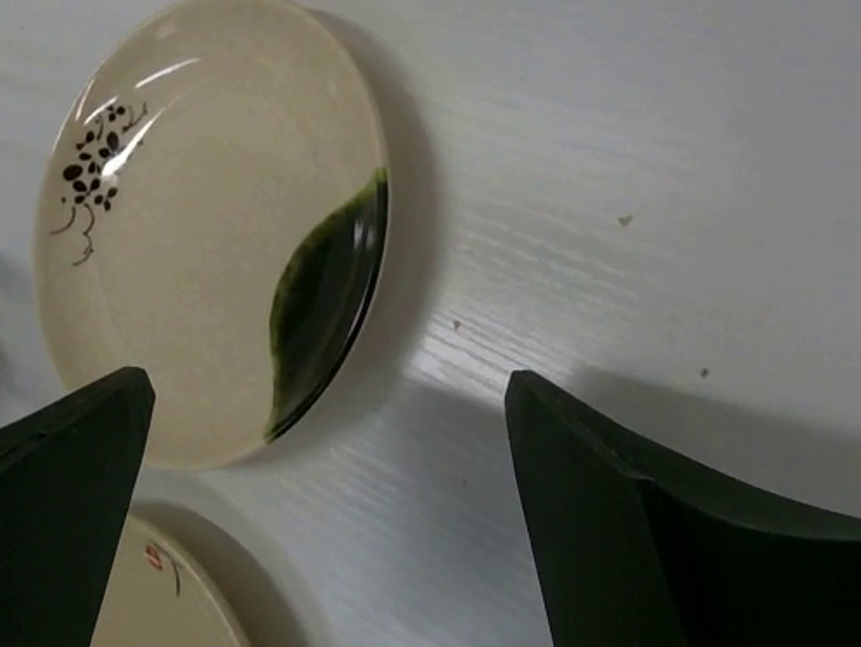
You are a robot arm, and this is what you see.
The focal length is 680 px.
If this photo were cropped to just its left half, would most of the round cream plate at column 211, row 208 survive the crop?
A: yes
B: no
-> A
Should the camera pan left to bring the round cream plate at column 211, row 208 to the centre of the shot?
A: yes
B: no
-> A
